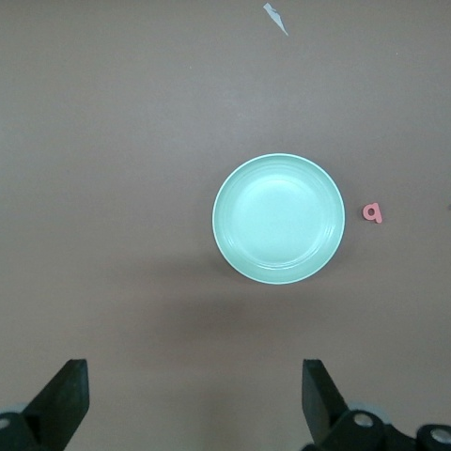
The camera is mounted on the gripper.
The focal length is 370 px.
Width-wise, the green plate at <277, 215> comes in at 196 mm.
